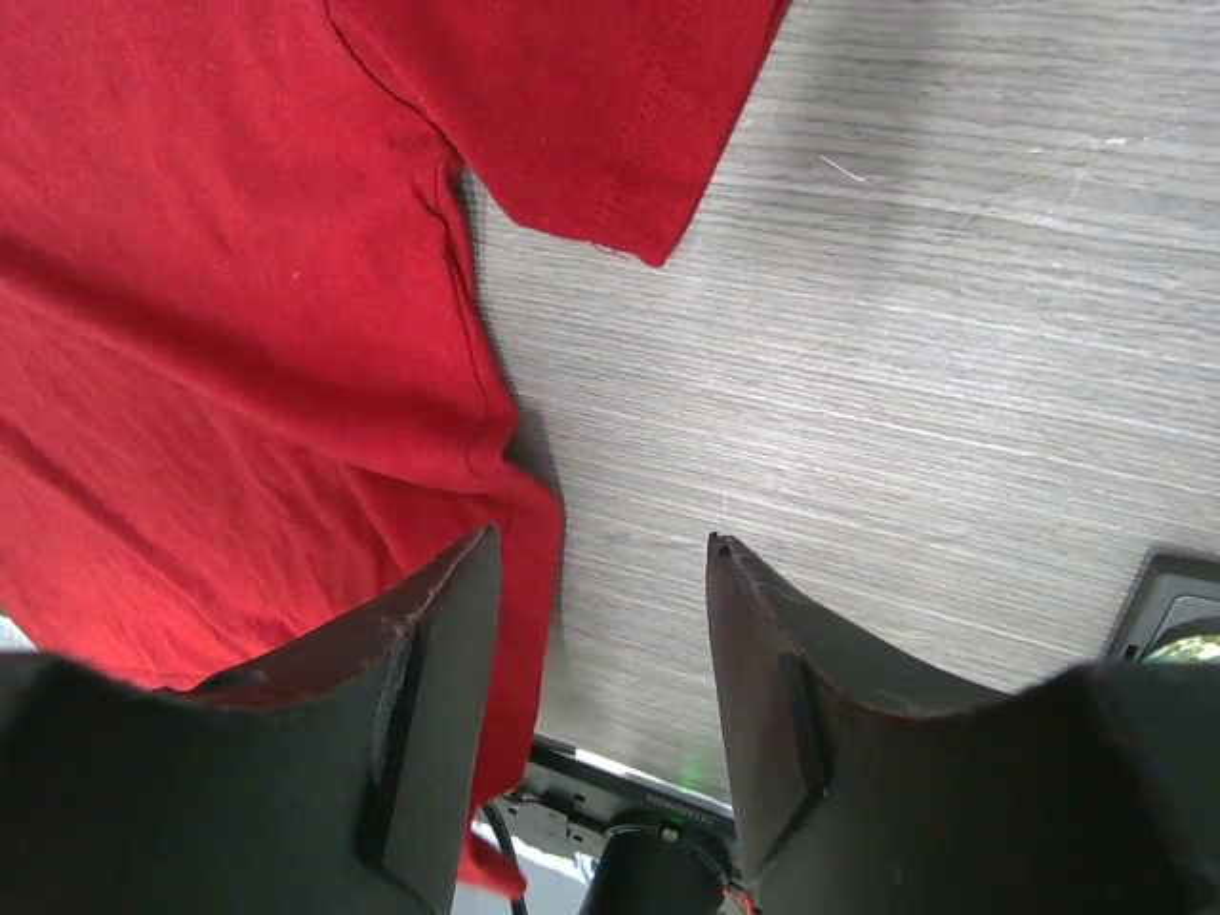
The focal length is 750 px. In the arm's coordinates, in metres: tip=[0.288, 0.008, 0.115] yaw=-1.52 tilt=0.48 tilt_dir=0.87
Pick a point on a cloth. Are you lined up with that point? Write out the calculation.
Cloth: pixel (256, 414)
Going straight down, the gripper lands at: (722, 352)
Offset right in the image ≈ -0.191 m
Offset up in the image ≈ -0.055 m
Image right, in the arm's axes = (cos(yaw), sin(yaw)) = (cos(-1.52), sin(-1.52)) = (0.051, -0.999)
Image up, in the arm's axes = (-sin(yaw), cos(yaw)) = (0.999, 0.051)
Move = offset right × image right + offset up × image up = -0.191 × (0.051, -0.999) + (-0.055) × (0.999, 0.051) = (-0.065, 0.188) m
Goal = tip + move = (0.288, 0.008) + (-0.065, 0.188) = (0.223, 0.196) m
Length of the move = √((-0.065)² + 0.188²) = 0.199 m
Lined up (within 0.02 m)? 0.199 ≥ 0.02, so no
